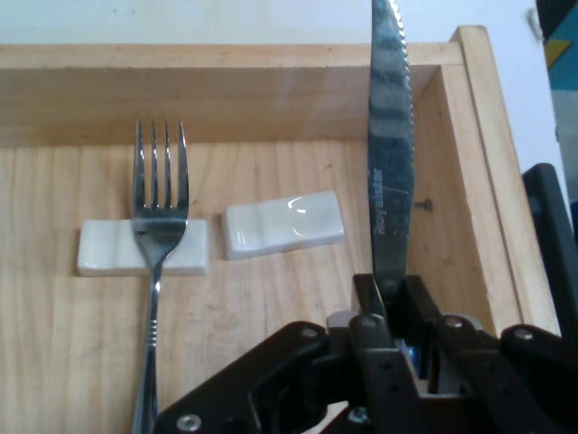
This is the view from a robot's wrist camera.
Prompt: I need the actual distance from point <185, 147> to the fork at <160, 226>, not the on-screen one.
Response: 2.2 in

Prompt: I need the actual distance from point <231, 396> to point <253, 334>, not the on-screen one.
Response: 8.9 in

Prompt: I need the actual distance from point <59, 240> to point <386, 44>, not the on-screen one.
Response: 9.8 in

